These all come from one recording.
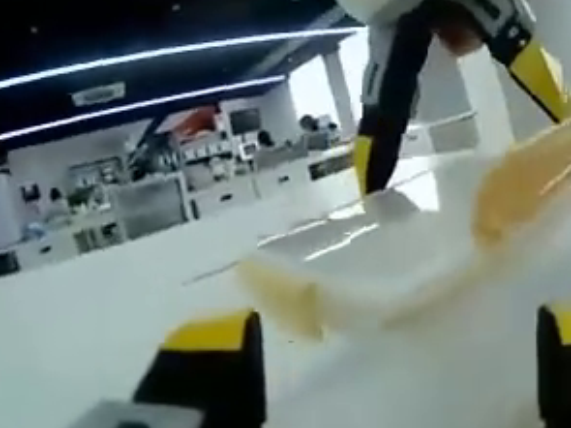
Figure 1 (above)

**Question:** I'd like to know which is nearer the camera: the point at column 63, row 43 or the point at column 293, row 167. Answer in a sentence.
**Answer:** The point at column 293, row 167 is nearer the lens.

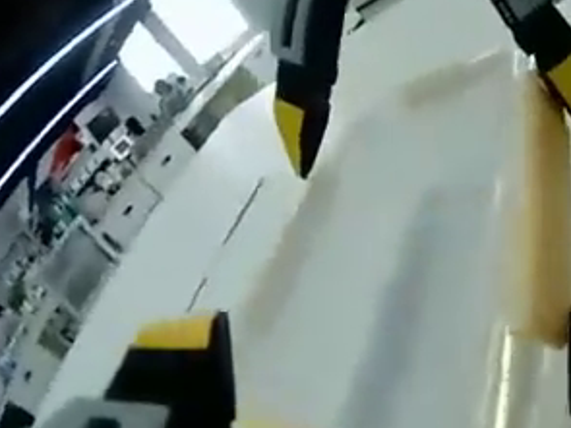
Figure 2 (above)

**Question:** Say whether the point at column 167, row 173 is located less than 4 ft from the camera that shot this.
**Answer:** No.

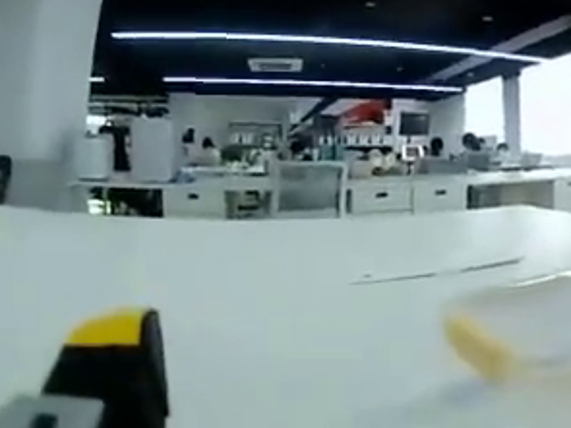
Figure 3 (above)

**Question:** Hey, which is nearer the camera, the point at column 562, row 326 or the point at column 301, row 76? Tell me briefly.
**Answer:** The point at column 562, row 326, I think.

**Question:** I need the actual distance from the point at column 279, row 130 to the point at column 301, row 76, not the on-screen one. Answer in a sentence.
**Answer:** They're about 2.7 ft apart.

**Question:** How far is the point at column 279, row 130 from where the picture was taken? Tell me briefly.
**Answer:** Looks like 18.9 ft.

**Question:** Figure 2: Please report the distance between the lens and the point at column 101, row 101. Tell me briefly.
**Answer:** Around 20.3 ft.

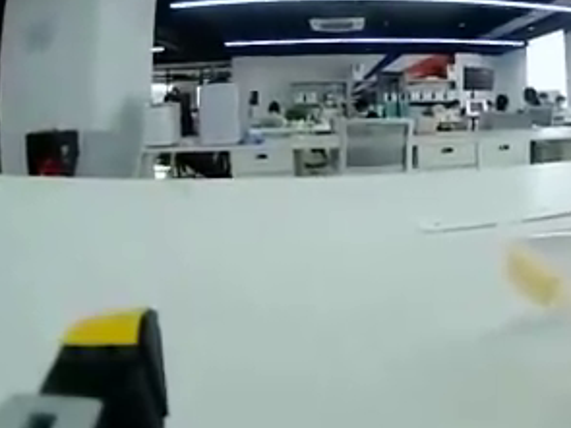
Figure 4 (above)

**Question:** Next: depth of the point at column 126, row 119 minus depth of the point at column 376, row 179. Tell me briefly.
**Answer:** Roughly 6.3 ft farther from the camera.

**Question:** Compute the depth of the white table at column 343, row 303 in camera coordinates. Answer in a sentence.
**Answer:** I'd say 1.3 ft.

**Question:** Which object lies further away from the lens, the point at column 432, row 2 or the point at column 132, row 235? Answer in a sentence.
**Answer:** It would be the point at column 432, row 2.

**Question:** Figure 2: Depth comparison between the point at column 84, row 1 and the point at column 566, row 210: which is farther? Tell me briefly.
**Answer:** The point at column 84, row 1.

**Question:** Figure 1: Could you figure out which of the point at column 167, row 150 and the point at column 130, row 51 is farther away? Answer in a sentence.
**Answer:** The point at column 167, row 150 sits farther back.

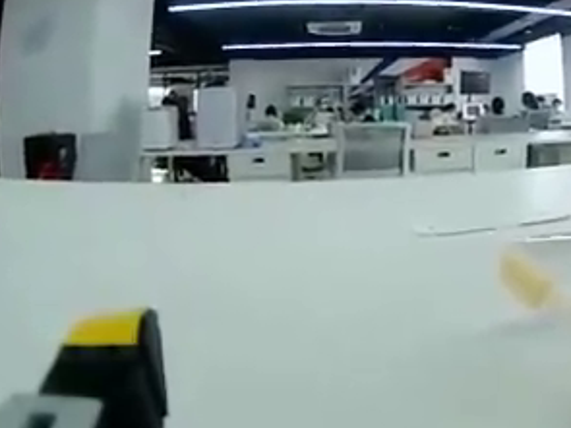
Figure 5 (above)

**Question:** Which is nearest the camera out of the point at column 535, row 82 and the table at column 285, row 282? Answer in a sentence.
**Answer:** The table at column 285, row 282 sits closer.

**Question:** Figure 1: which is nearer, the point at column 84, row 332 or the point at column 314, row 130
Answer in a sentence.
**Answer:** The closer one is the point at column 84, row 332.

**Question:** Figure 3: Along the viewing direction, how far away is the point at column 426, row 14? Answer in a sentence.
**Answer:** That's 13.8 ft.

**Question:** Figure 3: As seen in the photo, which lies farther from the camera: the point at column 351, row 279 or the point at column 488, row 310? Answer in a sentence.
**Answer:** The point at column 351, row 279 is further away.

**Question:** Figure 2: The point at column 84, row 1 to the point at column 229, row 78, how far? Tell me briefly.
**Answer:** About 9.3 ft, straight-line.

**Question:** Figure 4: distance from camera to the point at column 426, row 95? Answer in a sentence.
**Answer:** The depth is 17.1 ft.

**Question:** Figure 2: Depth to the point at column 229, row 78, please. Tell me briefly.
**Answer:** Maybe 9.9 ft.

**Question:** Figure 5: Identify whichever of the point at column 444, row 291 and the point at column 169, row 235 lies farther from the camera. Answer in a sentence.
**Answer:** The point at column 169, row 235 is further away.

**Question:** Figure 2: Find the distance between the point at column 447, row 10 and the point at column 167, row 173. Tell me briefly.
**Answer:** Around 7.2 ft.

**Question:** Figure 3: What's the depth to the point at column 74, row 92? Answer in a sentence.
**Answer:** The camera is 9.7 ft from the point at column 74, row 92.

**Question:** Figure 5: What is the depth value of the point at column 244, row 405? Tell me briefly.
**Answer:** Approximately 0.9 ft.

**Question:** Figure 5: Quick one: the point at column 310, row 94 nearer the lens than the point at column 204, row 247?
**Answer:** No.

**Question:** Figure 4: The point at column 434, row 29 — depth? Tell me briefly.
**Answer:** About 16.4 ft from the camera.

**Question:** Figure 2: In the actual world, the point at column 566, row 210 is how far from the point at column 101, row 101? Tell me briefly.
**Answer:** approx 23.3 ft

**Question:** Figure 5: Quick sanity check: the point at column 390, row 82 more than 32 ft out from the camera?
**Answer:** No.

